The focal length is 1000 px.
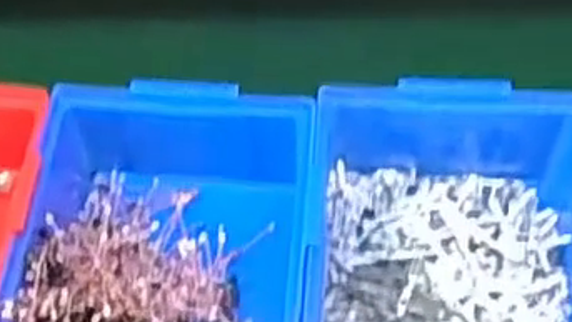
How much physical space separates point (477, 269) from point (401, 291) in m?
0.04

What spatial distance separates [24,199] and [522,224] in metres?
0.22

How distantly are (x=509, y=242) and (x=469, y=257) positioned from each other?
2.0 centimetres

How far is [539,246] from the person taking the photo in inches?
17.63

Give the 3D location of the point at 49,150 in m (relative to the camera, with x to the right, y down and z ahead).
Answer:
(-0.105, -0.005, 0.438)

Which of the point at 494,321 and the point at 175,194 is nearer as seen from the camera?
the point at 494,321

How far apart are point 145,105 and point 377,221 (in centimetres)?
11.8

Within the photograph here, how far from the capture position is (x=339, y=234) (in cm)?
46.1

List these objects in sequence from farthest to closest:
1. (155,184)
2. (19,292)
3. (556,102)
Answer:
1. (155,184)
2. (556,102)
3. (19,292)

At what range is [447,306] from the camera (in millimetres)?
429

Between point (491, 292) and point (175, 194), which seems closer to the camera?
point (491, 292)

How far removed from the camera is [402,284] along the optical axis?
433 millimetres

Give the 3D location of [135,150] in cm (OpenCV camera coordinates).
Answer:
(-7.4, -0.5, 49.0)

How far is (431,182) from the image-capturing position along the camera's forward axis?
1.600 ft

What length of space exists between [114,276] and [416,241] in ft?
0.44

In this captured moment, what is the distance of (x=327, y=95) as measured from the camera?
0.44m

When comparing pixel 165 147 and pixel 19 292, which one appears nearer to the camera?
pixel 19 292

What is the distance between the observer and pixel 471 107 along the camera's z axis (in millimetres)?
448

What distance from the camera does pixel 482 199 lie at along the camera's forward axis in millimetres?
477

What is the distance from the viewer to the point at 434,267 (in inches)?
17.34

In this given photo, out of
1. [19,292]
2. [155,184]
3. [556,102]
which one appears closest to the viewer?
[19,292]

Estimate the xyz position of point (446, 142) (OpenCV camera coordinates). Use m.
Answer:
(0.077, -0.009, 0.490)

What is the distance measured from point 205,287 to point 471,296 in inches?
4.63
